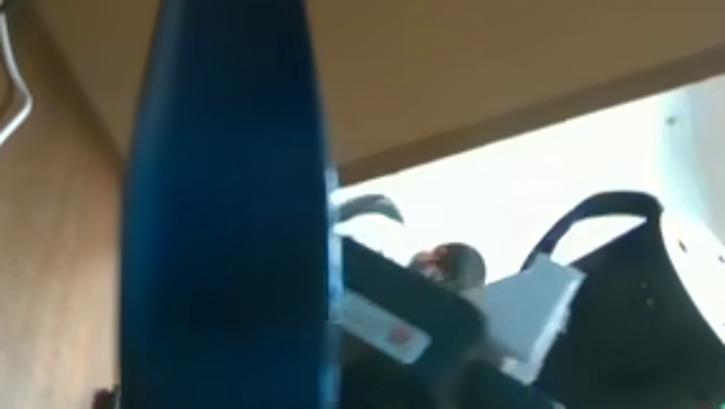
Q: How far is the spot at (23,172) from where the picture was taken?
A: 717 mm
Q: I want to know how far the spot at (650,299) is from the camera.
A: 245 mm
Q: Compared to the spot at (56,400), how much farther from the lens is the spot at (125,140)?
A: 317 mm
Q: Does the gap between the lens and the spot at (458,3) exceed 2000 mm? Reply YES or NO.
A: NO
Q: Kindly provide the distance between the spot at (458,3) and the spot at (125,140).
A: 423 mm
